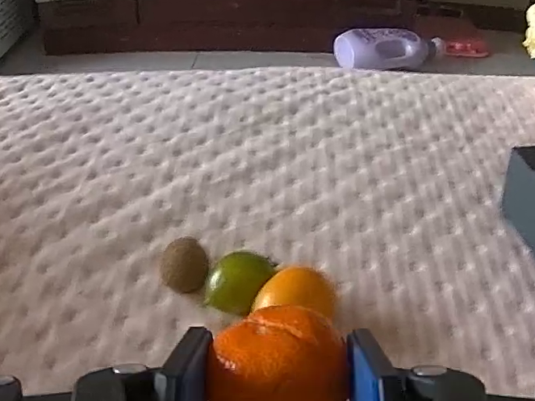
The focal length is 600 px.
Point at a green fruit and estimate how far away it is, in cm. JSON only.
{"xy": [239, 276], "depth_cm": 26.4}
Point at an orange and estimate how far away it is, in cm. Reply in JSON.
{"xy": [279, 367], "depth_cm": 13.4}
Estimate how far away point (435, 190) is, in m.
0.360
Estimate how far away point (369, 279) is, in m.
0.295
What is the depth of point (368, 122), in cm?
43.0
